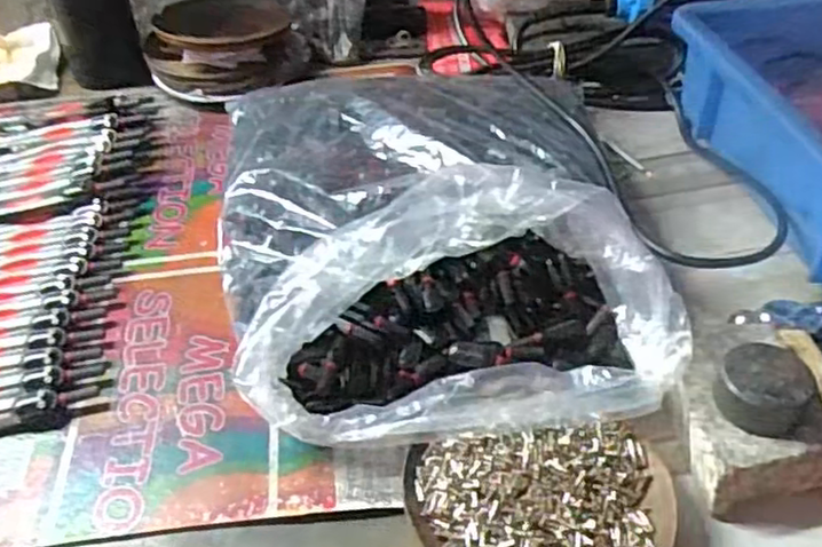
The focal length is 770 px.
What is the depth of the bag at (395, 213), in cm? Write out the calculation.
Edge pixels: (222, 290), (680, 293)
Physical span ≈ 26.7 cm
Span in the image = √((680 − 222)² + (293 − 290)²) = 458 px
Depth = focal length × physical span / span in the image = 770 × 26.7 / 458 = 44.9 cm
